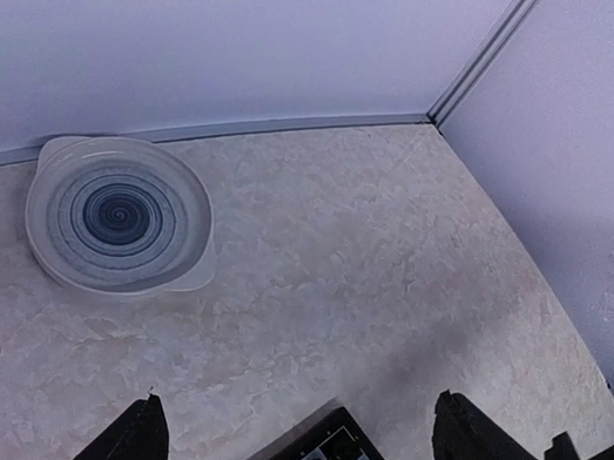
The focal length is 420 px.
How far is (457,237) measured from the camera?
0.599m

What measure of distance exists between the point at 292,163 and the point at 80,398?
37.9 centimetres

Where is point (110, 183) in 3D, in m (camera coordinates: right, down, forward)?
(-0.200, -0.046, 0.390)

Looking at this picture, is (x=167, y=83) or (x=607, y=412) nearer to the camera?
(x=167, y=83)

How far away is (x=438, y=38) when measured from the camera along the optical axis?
62.1cm

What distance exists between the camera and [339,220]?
20.27 inches

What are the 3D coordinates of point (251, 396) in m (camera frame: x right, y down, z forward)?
(-0.047, 0.146, 0.342)

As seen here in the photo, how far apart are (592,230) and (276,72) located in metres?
0.608

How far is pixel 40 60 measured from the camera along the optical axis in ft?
1.050

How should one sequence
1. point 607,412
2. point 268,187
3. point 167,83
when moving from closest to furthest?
point 167,83 < point 268,187 < point 607,412

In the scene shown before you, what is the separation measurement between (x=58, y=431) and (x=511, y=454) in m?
0.318

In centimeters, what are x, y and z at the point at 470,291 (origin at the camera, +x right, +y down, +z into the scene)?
(22.6, 8.6, 54.2)

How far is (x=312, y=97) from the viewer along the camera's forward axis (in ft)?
1.971

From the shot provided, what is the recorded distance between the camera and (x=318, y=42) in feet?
1.659

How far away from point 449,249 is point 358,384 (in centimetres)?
26.8

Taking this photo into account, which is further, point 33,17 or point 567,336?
point 567,336

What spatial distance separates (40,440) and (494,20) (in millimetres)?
873

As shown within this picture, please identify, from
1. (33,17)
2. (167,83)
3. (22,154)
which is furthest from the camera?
(167,83)

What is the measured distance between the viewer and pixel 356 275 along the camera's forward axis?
0.473 meters

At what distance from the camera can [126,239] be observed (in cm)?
36.5

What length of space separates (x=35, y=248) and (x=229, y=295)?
187 mm

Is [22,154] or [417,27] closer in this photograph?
[22,154]

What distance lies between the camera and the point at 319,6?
1.481ft
